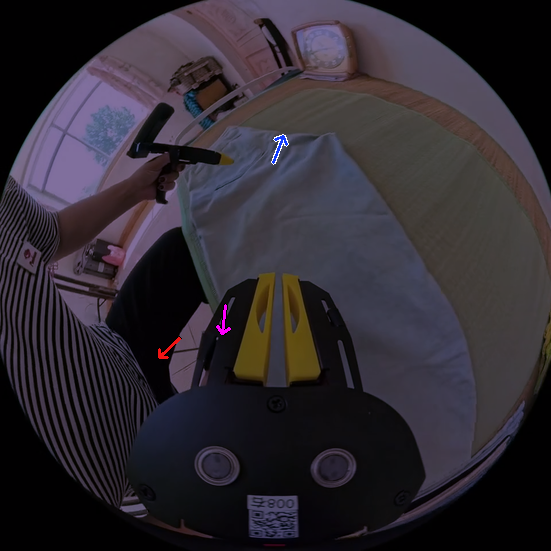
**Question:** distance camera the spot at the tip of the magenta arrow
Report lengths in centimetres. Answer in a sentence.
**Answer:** Relative to the camera, the spot at the tip of the magenta arrow sits at a depth of 7.4 cm.

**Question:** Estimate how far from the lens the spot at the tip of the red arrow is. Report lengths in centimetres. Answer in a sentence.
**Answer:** Measured from the camera, the spot at the tip of the red arrow is 29.5 cm away.

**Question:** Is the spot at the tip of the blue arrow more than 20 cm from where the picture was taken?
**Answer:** Yep.

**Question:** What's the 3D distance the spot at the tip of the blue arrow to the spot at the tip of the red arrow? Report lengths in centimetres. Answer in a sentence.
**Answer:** The distance of the spot at the tip of the blue arrow from the spot at the tip of the red arrow is about 61.5 cm.

